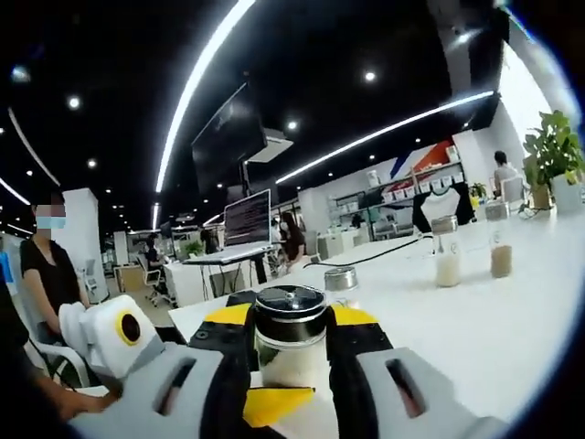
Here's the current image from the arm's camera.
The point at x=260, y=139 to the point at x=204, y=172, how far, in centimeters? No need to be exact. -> 47 cm.
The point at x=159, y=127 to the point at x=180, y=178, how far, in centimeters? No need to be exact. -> 216 cm.
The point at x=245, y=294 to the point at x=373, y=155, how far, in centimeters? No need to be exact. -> 574 cm.
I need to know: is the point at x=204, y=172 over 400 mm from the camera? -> Yes.
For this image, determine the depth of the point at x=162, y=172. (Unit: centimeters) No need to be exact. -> 314 cm.
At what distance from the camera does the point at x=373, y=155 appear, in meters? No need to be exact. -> 5.14 m.
